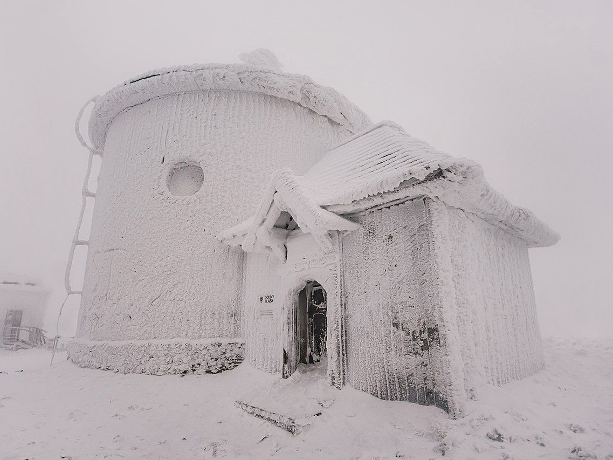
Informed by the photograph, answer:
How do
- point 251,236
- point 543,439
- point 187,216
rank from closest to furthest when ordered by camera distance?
1. point 543,439
2. point 251,236
3. point 187,216

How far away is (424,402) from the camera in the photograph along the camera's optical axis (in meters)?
4.04

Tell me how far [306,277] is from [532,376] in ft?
15.0

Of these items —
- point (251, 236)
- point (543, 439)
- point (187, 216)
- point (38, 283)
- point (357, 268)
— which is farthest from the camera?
point (38, 283)

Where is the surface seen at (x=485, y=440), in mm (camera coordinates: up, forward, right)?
(-2158, 3378, 1831)

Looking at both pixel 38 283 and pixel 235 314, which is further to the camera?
pixel 38 283

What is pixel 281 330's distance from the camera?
6079 mm

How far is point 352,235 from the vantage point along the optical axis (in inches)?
206

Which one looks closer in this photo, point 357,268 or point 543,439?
point 543,439

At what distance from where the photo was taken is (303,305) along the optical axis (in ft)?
21.0

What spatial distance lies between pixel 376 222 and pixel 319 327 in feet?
8.46

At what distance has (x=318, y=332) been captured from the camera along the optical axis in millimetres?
6338

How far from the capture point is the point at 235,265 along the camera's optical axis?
727cm

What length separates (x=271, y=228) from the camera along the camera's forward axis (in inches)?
239

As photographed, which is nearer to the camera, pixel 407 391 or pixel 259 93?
pixel 407 391

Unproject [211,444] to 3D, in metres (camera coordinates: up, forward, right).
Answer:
(-2.69, 3.99, -1.20)

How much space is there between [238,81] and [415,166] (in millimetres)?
5573

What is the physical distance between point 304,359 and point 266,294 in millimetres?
1477

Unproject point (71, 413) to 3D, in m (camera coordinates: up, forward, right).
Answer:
(-2.90, 4.94, -3.70)

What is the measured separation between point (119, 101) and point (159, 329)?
6.10 m

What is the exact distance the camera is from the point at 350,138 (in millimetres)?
7542

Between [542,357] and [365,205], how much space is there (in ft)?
19.1

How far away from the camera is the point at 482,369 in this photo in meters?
4.38
